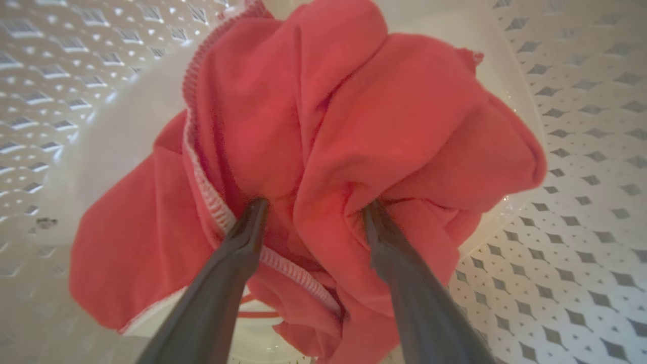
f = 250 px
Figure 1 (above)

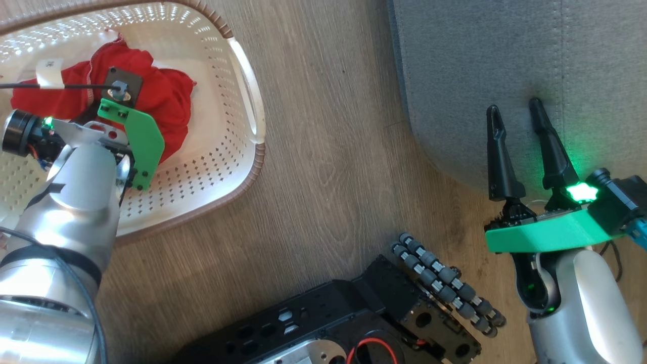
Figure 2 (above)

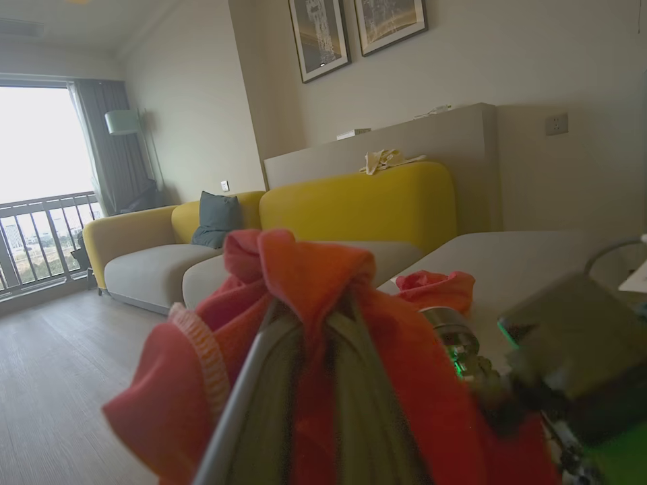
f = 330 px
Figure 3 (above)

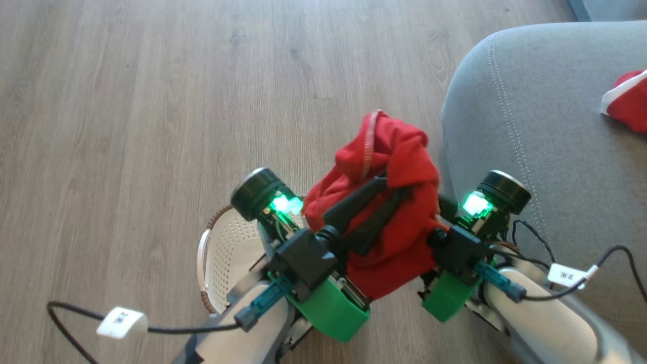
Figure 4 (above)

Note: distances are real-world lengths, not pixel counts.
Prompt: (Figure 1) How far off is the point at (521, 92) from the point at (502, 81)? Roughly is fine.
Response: 0.01 m

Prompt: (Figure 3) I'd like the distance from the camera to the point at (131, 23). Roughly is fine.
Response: 2.67 m

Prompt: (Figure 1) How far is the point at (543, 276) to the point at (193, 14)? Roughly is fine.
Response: 0.20 m

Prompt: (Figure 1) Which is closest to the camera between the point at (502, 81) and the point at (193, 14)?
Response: the point at (193, 14)

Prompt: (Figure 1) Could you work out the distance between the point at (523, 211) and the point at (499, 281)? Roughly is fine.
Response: 0.04 m

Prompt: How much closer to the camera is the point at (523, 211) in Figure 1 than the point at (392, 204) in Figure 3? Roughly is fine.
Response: 1.26 m

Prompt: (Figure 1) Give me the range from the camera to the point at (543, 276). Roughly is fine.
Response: 0.12 m

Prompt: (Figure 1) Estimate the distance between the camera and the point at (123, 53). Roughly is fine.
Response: 0.09 m

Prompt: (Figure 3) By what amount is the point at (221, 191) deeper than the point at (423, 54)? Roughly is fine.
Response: 0.97 m

